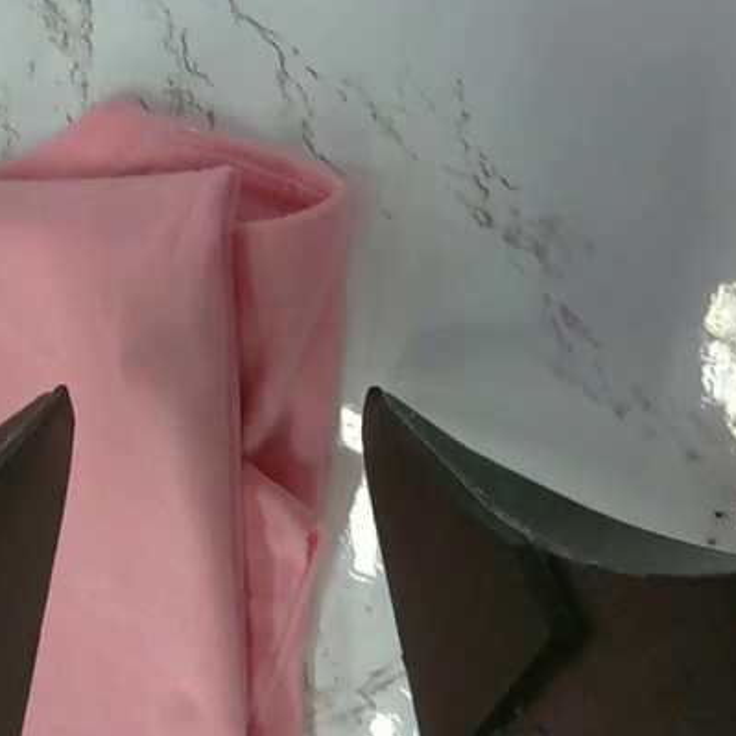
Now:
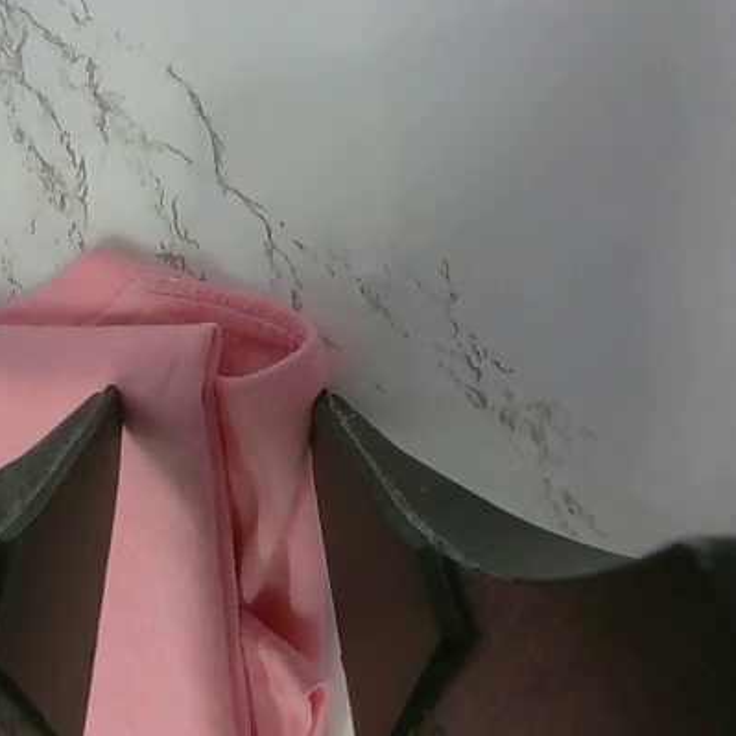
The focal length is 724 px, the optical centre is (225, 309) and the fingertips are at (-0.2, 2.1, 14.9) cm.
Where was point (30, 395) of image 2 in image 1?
[32, 249]
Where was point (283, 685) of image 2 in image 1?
[280, 529]
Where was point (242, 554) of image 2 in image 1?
[248, 405]
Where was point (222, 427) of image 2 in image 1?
[236, 272]
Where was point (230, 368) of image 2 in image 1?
[248, 214]
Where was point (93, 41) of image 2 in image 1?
out of view
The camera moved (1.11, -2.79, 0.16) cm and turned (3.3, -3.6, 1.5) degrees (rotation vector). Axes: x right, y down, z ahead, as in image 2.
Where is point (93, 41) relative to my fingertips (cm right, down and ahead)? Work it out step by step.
Same point in image 1: out of view, so can't triangulate
Depth by eye ~ 16.5 cm
Right of the camera = (x - centre x) * depth / focal length = (93 - 225) * 16.5 / 724 = -3.0 cm
Down from the camera = (y - centre y) * depth / focal length = (41 - 309) * 16.5 / 724 = -6.1 cm
From the fingertips = (right, down, depth) - fingertips = (-3.0, -6.1, 16.5) - (-0.2, 2.1, 14.9) = (-2.8, -8.2, 1.6) cm
If I closed now, would that point be between the fingertips? no
